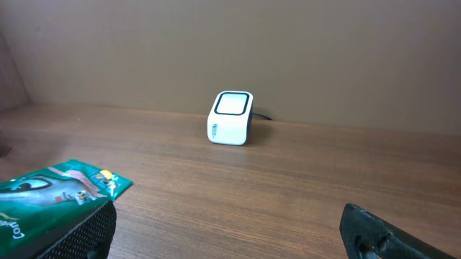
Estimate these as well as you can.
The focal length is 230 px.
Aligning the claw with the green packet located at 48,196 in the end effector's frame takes 11.4 inches left and 7.2 inches down.
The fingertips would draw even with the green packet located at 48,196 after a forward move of 8.6 inches.
